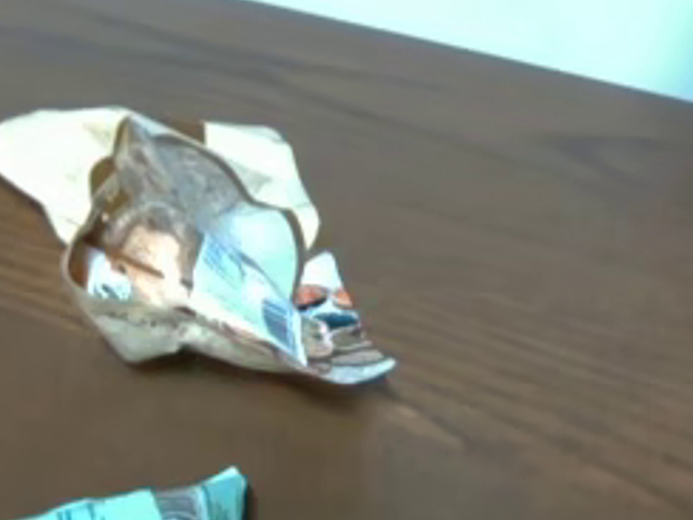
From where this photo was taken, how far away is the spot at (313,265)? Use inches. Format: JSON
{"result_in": 15.2}

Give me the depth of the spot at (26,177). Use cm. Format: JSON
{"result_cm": 39.8}

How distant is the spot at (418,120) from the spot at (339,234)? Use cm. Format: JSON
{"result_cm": 12.9}

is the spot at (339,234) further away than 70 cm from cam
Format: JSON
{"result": false}

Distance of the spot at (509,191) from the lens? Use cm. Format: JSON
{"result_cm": 47.4}

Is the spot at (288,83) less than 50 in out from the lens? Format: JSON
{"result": true}

